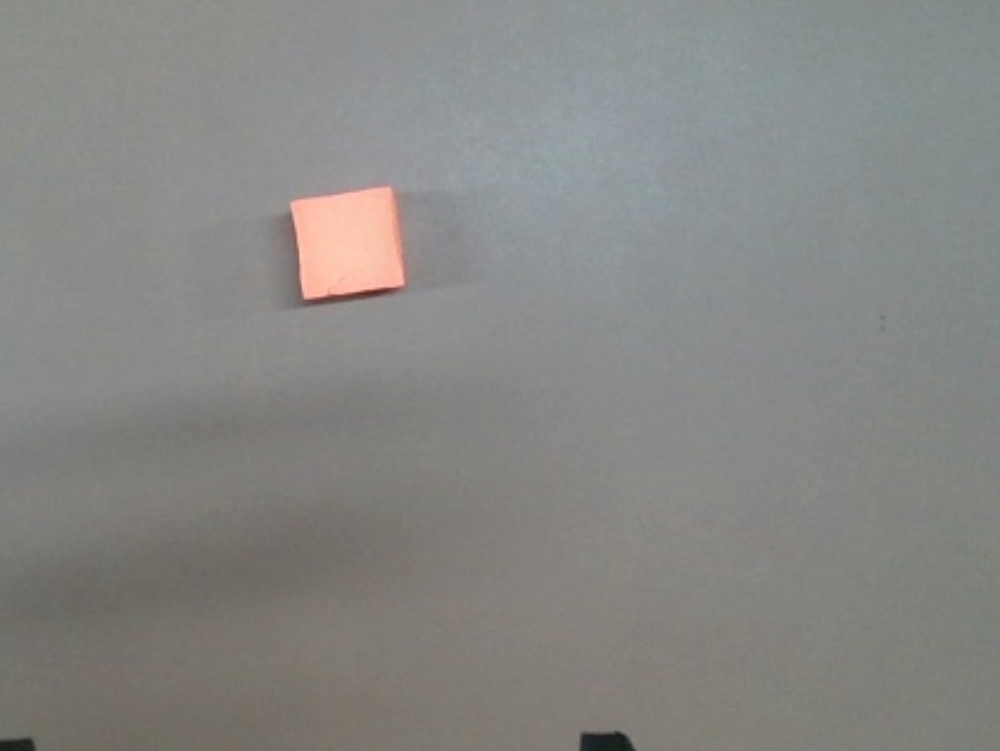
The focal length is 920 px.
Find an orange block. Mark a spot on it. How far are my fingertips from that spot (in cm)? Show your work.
Where the fingertips would meet: pixel (311, 749), depth ~ 16.4 cm
Orange block: pixel (347, 231), depth ~ 56.1 cm
Forward = object depth - fingertip depth = 56.1 - 16.4 = 39.7 cm
Right of the fingertips ~ -0.4 cm
Down from the fingertips ~ -17.1 cm
Straight-line distance = sqrt(forward**2 + right**2 + down**2) = sqrt(39.7**2 + (-0.4)**2 + (-17.1)**2) = 43.2 cm
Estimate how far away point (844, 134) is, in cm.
58.5
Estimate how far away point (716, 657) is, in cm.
64.1
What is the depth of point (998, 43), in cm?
57.2
